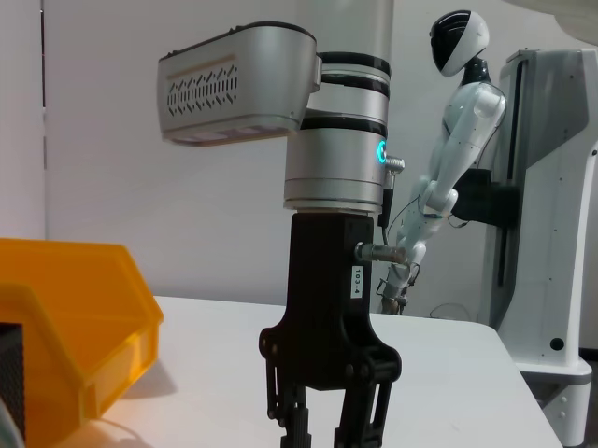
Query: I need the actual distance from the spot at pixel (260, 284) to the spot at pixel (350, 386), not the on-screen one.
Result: 51.0 cm.
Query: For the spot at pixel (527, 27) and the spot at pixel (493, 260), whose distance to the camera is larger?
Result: The spot at pixel (527, 27).
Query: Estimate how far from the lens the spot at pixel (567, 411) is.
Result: 185.2 cm.
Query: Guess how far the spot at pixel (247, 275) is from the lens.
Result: 78.3 cm.
